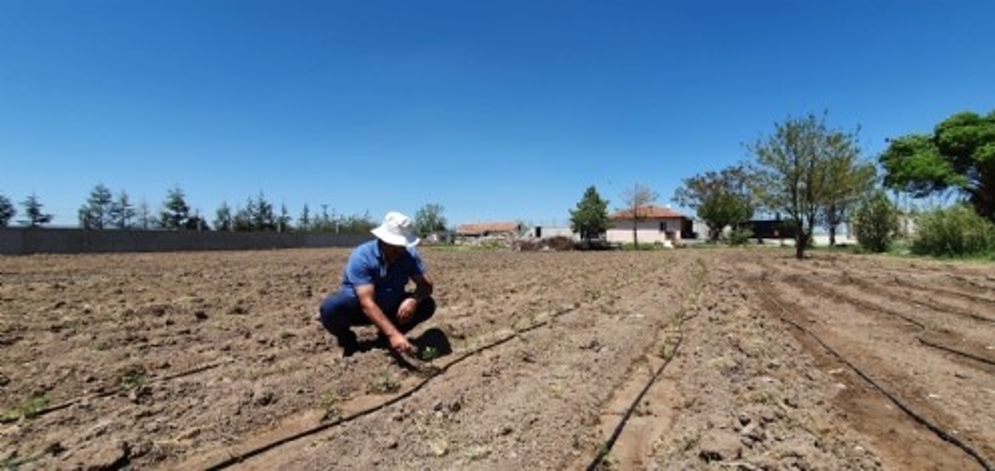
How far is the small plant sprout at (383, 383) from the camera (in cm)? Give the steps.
Opposite edges: (371, 383), (401, 383)
Physical size ≈ 21.5 cm
Size in pixels = 401 - 371 = 30 px
Focal length ≈ 660 px
Depth = focal length · physical size / size in pixels = 660 · 21.5 / 30 = 473.0 cm
